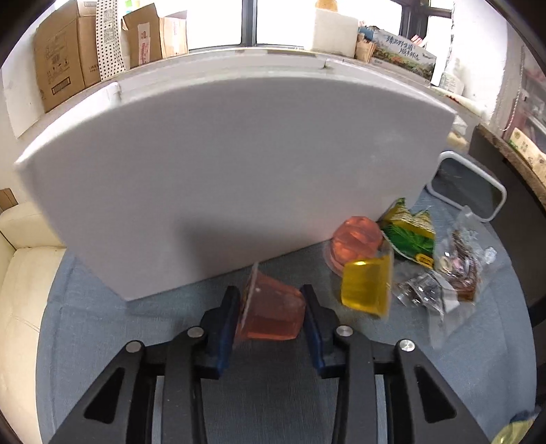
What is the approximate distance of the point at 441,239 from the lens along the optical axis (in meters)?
0.173

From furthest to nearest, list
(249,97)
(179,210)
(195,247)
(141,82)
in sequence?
(141,82)
(195,247)
(179,210)
(249,97)

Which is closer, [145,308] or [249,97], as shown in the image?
[249,97]

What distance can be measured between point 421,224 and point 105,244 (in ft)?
0.685

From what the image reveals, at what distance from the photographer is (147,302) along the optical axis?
12.1cm

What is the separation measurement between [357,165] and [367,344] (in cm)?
9.1

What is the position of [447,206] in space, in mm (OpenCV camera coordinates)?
(234, -26, 214)

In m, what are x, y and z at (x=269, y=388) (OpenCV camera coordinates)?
(-0.002, 0.092, 0.092)

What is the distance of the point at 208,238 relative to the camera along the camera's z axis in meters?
0.109

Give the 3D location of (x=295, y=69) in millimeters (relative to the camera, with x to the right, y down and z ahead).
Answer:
(30, -204, 231)

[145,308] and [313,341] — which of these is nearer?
[313,341]

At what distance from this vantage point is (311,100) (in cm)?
7.3

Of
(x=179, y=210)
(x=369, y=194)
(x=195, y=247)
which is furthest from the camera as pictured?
(x=369, y=194)

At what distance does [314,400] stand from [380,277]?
0.081m

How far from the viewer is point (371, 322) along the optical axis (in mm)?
120

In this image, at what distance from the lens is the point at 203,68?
19.2 cm

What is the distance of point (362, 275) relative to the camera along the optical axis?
116mm

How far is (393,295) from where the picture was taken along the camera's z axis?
133 millimetres

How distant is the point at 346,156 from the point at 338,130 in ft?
0.058

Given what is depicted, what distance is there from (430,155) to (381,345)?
0.486ft

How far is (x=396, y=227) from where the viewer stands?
0.140 metres

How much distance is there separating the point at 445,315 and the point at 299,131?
17.5cm
